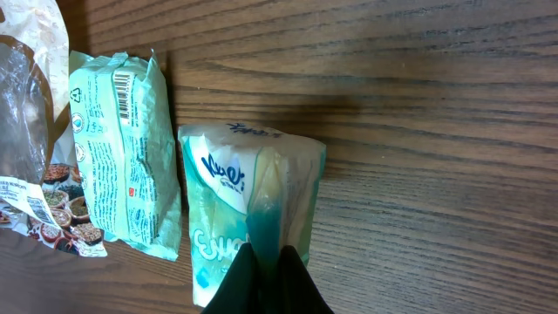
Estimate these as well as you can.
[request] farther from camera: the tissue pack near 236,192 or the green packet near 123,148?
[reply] The green packet.
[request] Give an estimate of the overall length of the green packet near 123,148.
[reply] 12.5cm.
